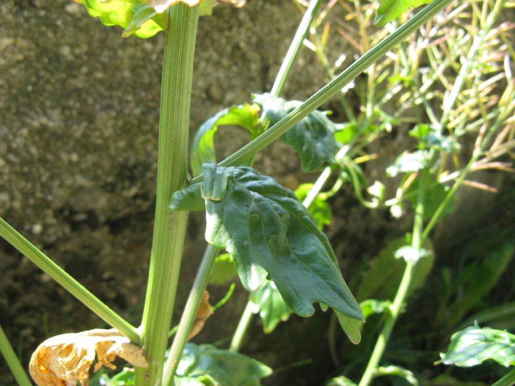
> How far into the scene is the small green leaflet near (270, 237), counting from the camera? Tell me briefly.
Measured from the camera, the small green leaflet near (270, 237) is 22.7 cm away.
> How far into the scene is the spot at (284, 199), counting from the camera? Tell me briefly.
Measured from the camera, the spot at (284, 199) is 23.5 cm away.
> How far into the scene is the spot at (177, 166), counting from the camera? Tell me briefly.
Measured from the camera, the spot at (177, 166) is 23.8 cm away.
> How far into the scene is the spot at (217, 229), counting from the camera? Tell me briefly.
Measured from the camera, the spot at (217, 229) is 21.8 cm away.
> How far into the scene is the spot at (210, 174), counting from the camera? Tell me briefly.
Measured from the camera, the spot at (210, 174) is 22.4 cm away.
